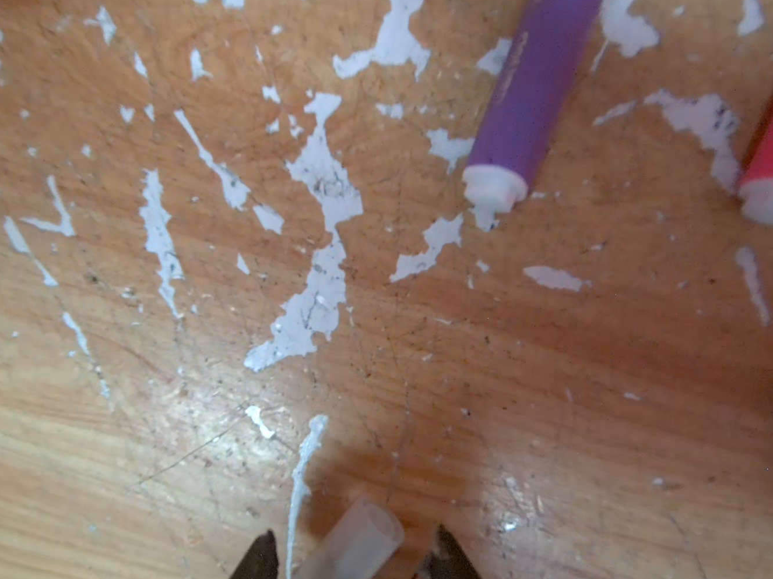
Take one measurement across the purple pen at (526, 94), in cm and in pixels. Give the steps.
Real size ≈ 1.5 cm
Edges: (497, 83), (560, 107)
Apparent size = √((560 - 497)² + (107 - 83)²) = 67 px
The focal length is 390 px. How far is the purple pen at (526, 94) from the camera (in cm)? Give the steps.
Distance = focal length × real size / apparent size = 390 × 1.5 / 67 = 8.7 cm
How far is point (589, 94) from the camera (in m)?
0.095
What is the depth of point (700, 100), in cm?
9.3
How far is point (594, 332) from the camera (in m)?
0.100
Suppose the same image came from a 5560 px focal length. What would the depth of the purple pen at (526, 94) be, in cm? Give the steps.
Distance = focal length × real size / apparent size = 5560 × 1.5 / 67 = 124.5 cm
